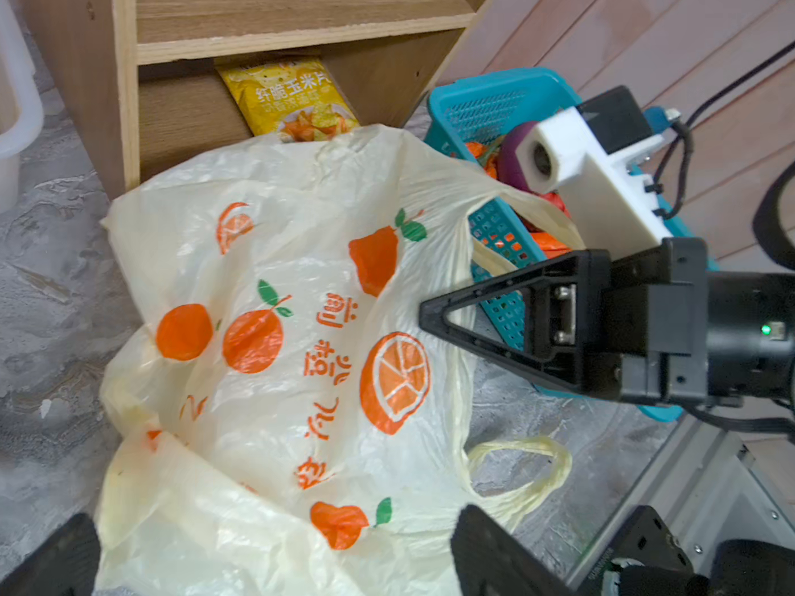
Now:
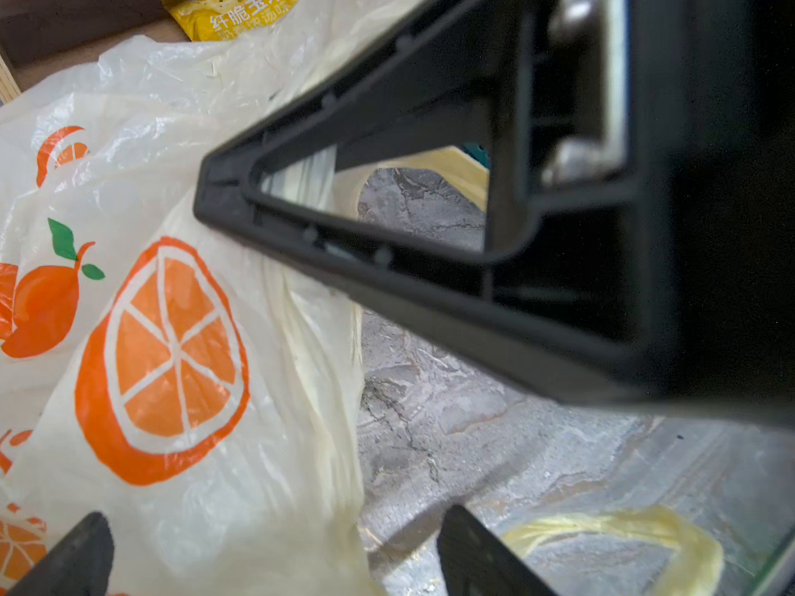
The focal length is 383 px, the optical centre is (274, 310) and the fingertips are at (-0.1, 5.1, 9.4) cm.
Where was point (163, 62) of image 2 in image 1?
[284, 157]
